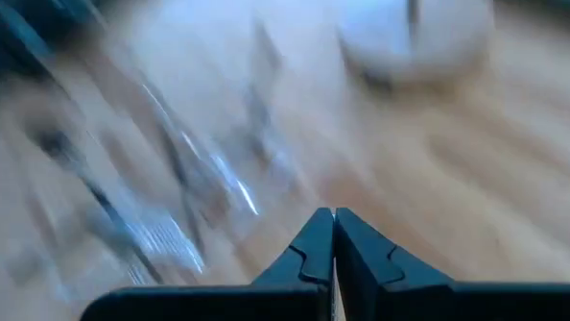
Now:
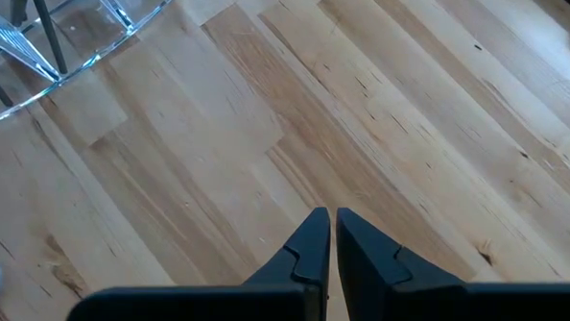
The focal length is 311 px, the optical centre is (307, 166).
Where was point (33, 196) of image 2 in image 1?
out of view
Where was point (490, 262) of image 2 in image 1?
out of view
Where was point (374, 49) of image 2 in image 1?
[499, 186]
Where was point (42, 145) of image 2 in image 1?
out of view
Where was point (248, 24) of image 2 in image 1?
[356, 178]
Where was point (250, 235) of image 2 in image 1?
out of view
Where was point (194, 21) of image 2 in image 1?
[305, 183]
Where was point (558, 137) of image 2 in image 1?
out of view
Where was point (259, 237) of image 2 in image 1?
out of view
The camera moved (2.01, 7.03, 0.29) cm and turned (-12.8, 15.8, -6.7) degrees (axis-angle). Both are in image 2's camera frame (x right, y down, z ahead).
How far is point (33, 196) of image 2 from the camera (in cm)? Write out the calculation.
Match in image 1: out of view, so can't triangulate
Depth by eye ≈ 21.7 cm
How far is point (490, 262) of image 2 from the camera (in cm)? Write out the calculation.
Match in image 1: out of view, so can't triangulate
Depth by eye ≈ 22.7 cm
